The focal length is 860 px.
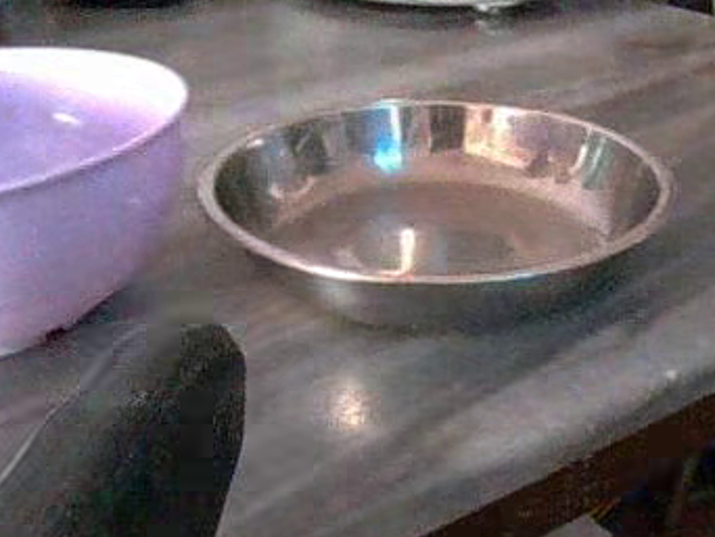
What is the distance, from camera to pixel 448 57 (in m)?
0.548

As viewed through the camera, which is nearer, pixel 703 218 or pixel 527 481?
pixel 527 481

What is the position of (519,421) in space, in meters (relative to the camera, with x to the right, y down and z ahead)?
(0.044, 0.041, 0.224)

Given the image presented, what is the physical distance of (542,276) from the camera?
0.237 metres

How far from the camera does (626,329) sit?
0.259 m

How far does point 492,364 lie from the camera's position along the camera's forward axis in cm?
24.5

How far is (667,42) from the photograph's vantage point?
0.571m

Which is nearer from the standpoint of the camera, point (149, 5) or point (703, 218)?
point (703, 218)

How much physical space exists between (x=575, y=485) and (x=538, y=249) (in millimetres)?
96

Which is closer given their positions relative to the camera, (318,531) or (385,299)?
(318,531)

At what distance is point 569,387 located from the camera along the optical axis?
0.236 meters

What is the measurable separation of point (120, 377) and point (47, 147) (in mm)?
244

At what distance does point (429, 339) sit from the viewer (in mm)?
258

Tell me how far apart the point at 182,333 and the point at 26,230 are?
0.439ft

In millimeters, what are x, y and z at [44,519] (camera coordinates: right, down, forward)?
(-23, 19, 65)

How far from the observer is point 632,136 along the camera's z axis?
0.408 meters

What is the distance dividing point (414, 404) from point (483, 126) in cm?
15.4

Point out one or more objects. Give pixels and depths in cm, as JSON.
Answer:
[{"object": "shallow round steel dish", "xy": [435, 205], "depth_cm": 32.6}]
